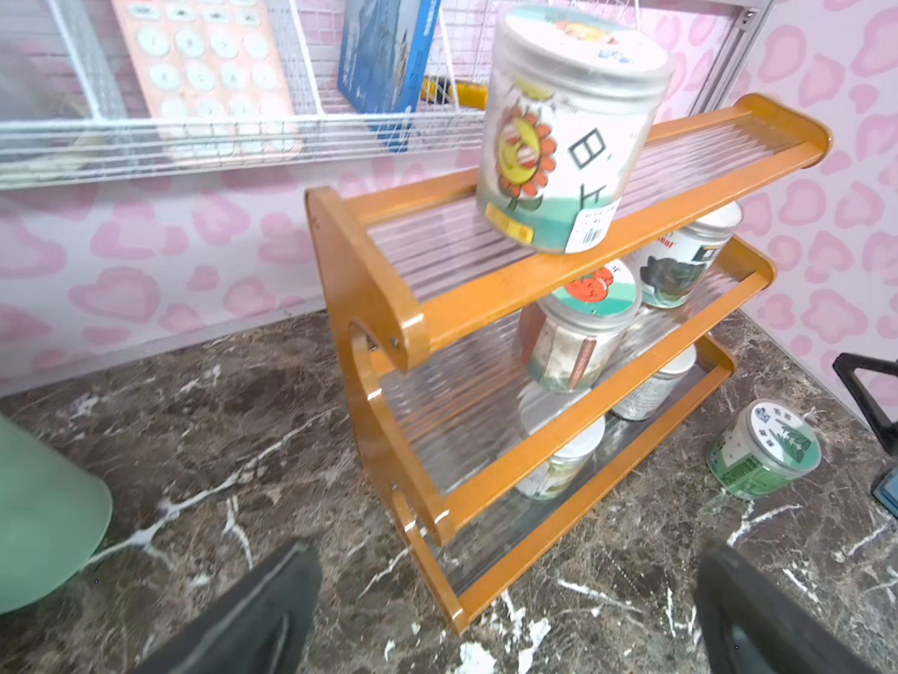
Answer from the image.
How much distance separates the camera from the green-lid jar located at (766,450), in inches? 16.6 inches.
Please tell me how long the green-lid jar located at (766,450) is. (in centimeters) 11.5 centimeters.
